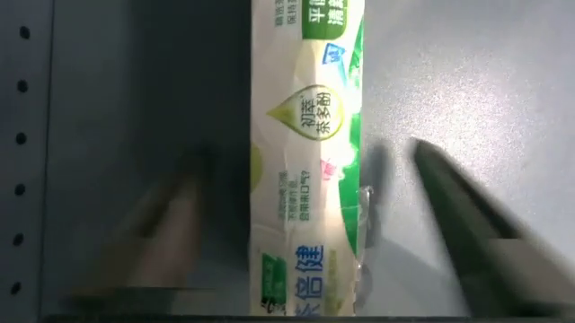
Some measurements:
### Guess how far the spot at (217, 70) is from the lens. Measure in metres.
0.142

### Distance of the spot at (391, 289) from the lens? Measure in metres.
0.132

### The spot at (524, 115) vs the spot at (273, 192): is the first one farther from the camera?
yes

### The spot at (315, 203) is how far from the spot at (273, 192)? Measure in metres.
0.014

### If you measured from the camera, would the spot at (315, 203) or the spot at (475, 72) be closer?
spot at (315, 203)

